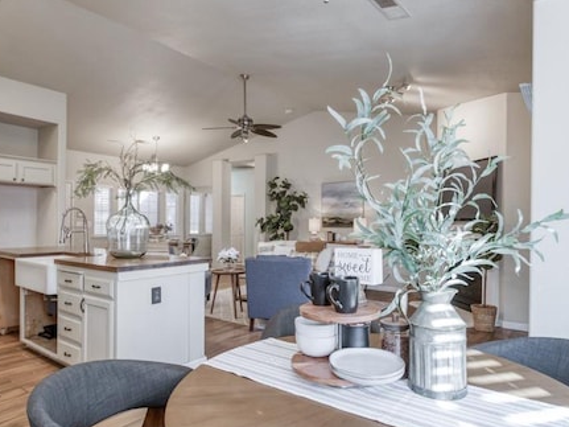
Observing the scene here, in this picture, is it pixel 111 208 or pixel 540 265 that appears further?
pixel 111 208

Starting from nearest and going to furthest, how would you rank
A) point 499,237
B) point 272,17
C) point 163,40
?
point 499,237
point 272,17
point 163,40

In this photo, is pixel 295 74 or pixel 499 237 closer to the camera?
pixel 499 237

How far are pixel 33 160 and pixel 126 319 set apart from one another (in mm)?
4014

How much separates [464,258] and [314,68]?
13.5ft

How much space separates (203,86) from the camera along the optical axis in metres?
6.56

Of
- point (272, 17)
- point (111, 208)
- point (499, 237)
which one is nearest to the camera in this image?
point (499, 237)

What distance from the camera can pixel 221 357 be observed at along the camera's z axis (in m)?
1.33

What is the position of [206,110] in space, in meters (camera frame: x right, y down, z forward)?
(-1.44, -1.90, 7.44)

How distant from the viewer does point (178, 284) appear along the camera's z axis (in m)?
3.10

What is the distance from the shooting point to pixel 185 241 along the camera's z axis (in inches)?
373

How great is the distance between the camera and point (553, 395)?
42.3 inches

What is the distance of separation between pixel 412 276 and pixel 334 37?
10.5ft

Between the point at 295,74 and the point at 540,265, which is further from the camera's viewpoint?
the point at 295,74

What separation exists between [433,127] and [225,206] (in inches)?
195

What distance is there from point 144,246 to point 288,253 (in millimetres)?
3642

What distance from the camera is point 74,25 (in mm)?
4518

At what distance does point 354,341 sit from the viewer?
1258 millimetres

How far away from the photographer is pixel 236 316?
504 cm

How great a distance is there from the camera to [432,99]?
17.7 ft

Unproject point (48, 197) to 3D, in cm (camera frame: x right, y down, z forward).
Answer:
(-354, -24, 598)

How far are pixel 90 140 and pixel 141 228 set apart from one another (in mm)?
5259

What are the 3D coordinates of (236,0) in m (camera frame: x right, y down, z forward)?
(-0.38, -1.71, 3.25)
